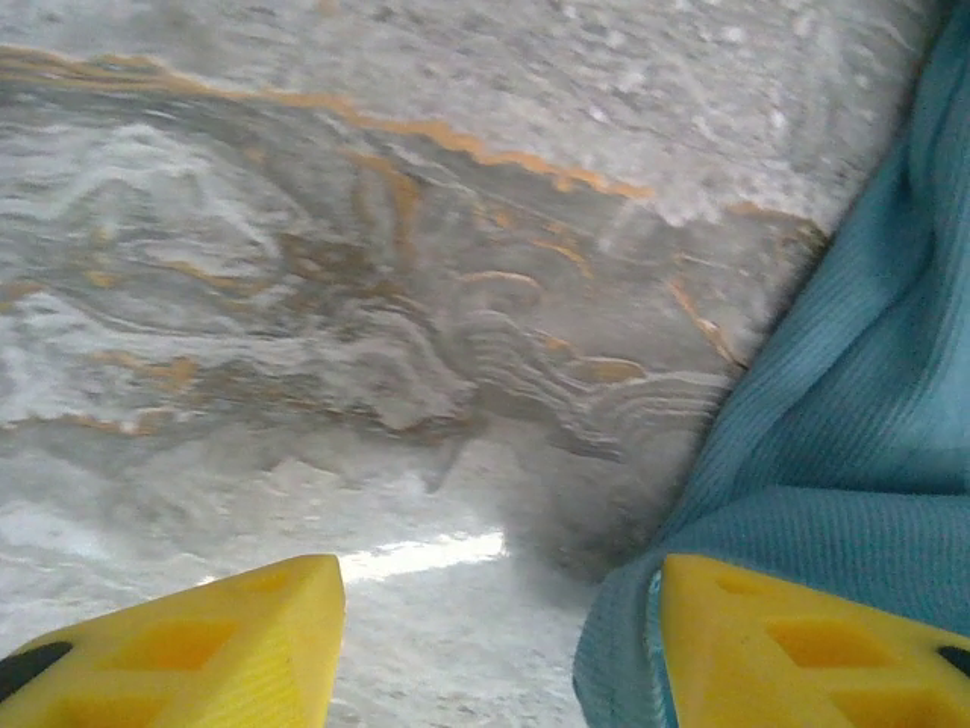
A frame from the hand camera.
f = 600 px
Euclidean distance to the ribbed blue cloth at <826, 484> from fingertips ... 3 inches
